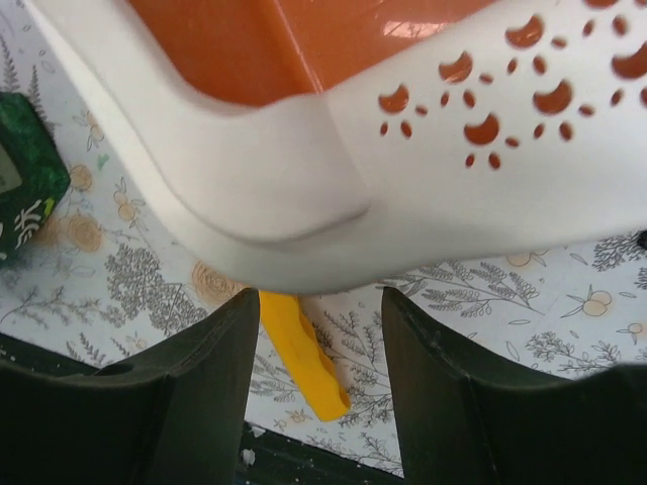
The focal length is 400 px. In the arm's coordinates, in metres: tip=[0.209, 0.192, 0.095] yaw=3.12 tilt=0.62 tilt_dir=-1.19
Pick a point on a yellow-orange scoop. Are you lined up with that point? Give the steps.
Yellow-orange scoop: pixel (290, 332)
Going straight down, the gripper lands at: (361, 238)
Error right in the picture ≈ -0.034 m
Error up in the picture ≈ -0.052 m
Picture right, in the arm's axes = (cos(yaw), sin(yaw)) = (cos(3.12), sin(3.12)) = (-1.000, 0.022)
Picture up, in the arm's axes = (-sin(yaw), cos(yaw)) = (-0.022, -1.000)
Move = error right × picture right + error up × picture up = -0.034 × (-1.000, 0.022) + (-0.052) × (-0.022, -1.000) = (0.035, 0.051) m
Goal = tip + move = (0.209, 0.192) + (0.035, 0.051) = (0.244, 0.243) m
Length of the move = √(0.035² + 0.051²) = 0.062 m
Lined up (within 0.02 m)? 0.062 ≥ 0.02, so no
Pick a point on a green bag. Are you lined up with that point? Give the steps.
Green bag: pixel (34, 177)
Going straight down, the gripper lands at: (361, 238)
Error right in the picture ≈ -0.202 m
Error up in the picture ≈ 0.031 m
Picture right, in the arm's axes = (cos(yaw), sin(yaw)) = (cos(3.12), sin(3.12)) = (-1.000, 0.022)
Picture up, in the arm's axes = (-sin(yaw), cos(yaw)) = (-0.022, -1.000)
Move = error right × picture right + error up × picture up = -0.202 × (-1.000, 0.022) + 0.031 × (-0.022, -1.000) = (0.201, -0.035) m
Goal = tip + move = (0.209, 0.192) + (0.201, -0.035) = (0.410, 0.157) m
Length of the move = √(0.201² + (-0.035)²) = 0.204 m
Lined up (within 0.02 m)? 0.204 ≥ 0.02, so no
